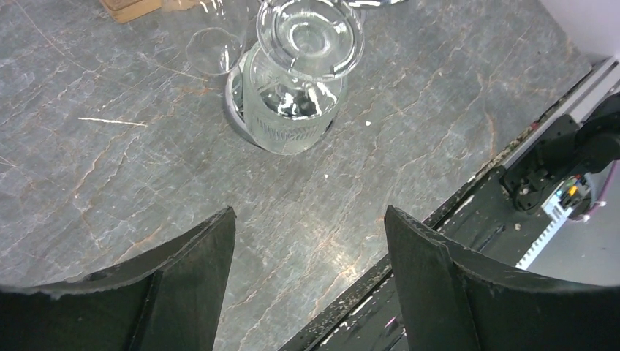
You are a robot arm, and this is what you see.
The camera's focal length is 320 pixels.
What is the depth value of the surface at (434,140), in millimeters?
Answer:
456 mm
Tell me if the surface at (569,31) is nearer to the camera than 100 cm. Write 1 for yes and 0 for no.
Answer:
1
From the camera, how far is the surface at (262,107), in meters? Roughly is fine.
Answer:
0.20 m
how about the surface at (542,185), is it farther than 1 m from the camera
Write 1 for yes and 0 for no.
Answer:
0
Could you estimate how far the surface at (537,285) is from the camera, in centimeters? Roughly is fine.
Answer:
6 cm
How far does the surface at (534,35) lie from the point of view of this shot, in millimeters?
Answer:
564 mm
